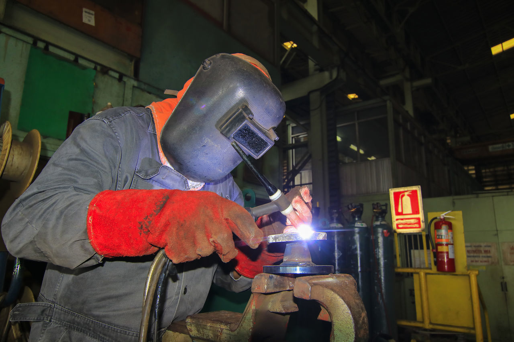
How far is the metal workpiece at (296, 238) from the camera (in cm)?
108.1
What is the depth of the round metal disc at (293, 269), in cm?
102.4
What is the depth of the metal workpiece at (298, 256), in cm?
110.6
